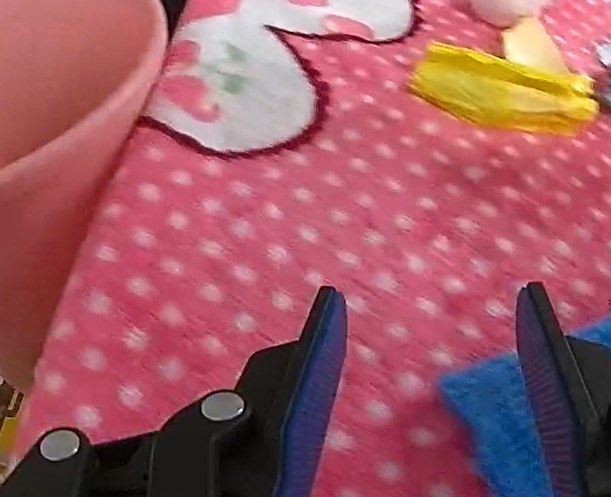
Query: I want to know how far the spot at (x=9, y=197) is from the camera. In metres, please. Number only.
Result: 0.208
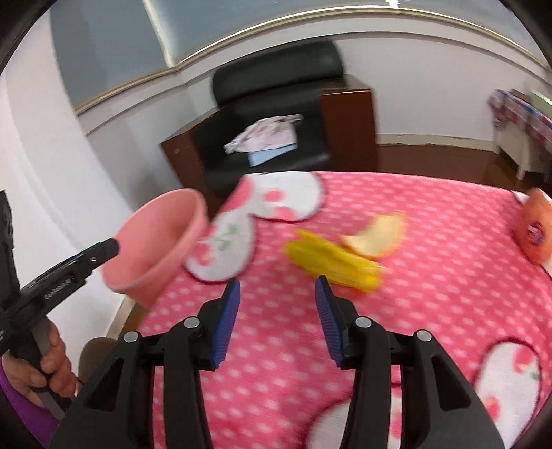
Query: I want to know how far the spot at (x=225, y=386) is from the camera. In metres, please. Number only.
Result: 0.144
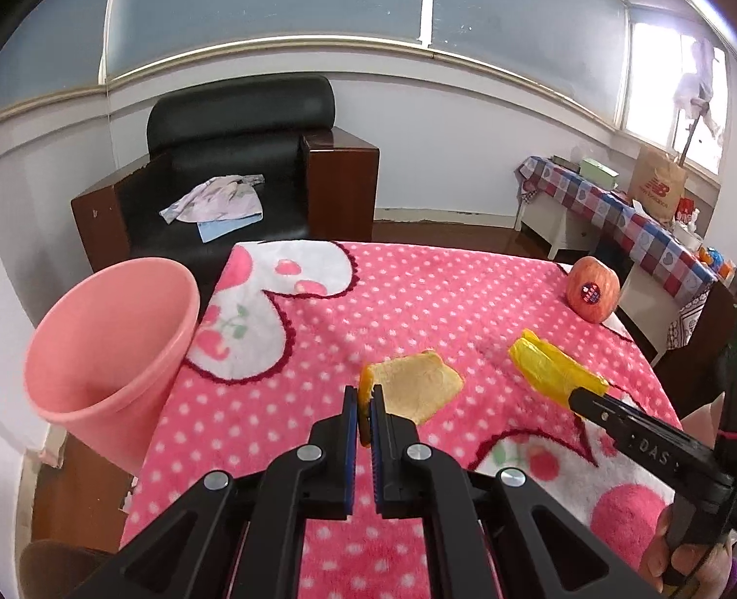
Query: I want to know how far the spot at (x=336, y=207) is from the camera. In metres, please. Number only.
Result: 0.777
